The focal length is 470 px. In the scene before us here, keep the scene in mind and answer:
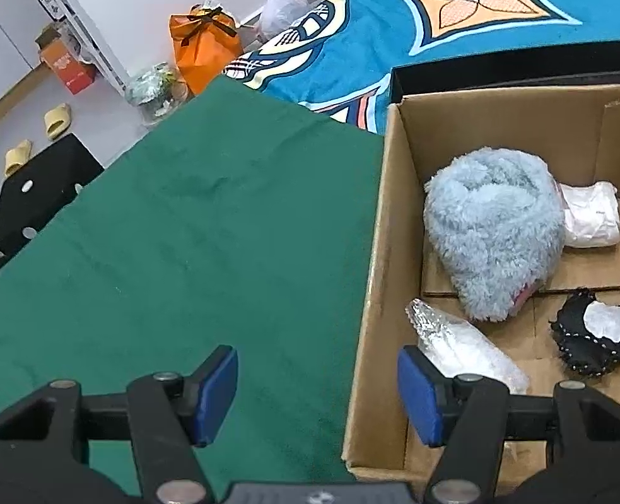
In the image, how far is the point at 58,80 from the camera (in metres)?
1.97

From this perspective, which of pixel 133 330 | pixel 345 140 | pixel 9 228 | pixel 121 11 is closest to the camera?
pixel 133 330

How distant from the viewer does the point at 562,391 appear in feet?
0.28

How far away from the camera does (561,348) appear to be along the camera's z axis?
0.22 metres

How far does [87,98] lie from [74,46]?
0.23 meters

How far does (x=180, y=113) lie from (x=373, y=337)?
0.43m

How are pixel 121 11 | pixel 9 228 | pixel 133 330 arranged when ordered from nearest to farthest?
pixel 133 330
pixel 9 228
pixel 121 11

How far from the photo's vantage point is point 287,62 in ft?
1.65

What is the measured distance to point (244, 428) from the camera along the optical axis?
0.954ft

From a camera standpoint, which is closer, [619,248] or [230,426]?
[619,248]

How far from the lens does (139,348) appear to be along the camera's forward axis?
1.179ft

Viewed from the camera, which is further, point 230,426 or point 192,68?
point 192,68

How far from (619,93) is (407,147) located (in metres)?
0.13

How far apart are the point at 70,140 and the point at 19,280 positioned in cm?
75.2

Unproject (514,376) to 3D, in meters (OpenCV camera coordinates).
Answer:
(0.093, 0.057, 0.196)

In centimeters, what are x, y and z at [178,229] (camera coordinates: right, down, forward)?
(-12.0, -2.0, 41.9)

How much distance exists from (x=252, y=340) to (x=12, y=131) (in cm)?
216.7

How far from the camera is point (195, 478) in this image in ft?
0.21

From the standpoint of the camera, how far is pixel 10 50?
6.297 feet

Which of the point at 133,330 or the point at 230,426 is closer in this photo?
the point at 230,426

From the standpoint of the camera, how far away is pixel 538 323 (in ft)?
0.82

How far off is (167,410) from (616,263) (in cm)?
26.9

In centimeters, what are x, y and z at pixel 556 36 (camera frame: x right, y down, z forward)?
(24.6, -21.5, 38.8)
